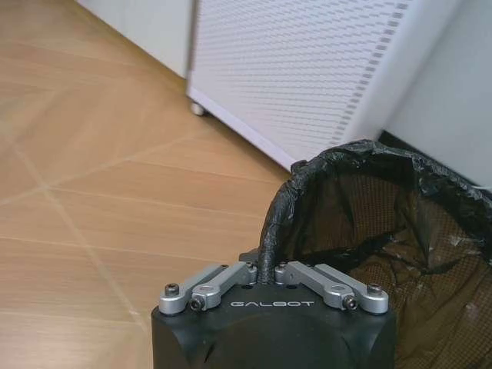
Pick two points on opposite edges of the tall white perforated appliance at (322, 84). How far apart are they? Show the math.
Actual size ≈ 64.9 cm
Opposite edges: (188, 84), (410, 84)
Size in the image = 410 - 188 = 222 px
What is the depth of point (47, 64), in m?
1.082
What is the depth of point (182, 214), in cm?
72.7
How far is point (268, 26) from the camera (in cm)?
69.8
